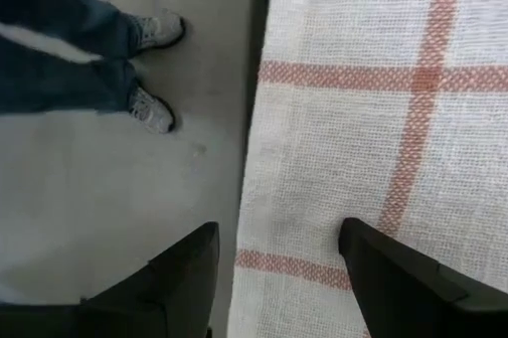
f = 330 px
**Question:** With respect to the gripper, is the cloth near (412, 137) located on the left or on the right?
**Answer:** Right.

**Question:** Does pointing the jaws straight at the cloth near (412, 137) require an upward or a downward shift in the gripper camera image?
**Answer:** Up.

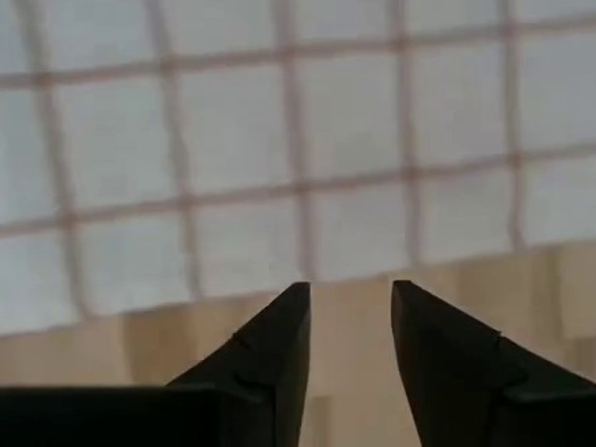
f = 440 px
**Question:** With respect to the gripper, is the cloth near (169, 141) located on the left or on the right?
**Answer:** Left.

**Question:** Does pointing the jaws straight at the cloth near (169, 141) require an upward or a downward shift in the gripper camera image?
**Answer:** Up.

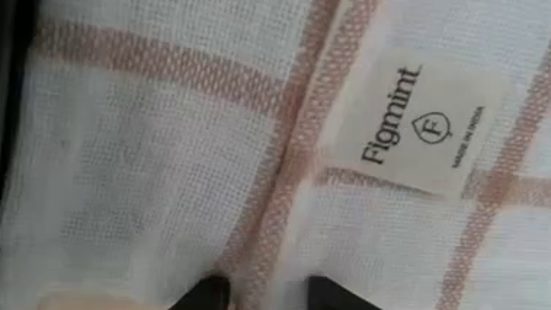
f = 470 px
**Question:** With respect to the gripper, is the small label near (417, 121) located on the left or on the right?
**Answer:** Right.

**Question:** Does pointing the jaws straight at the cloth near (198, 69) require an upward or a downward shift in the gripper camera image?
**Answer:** Up.

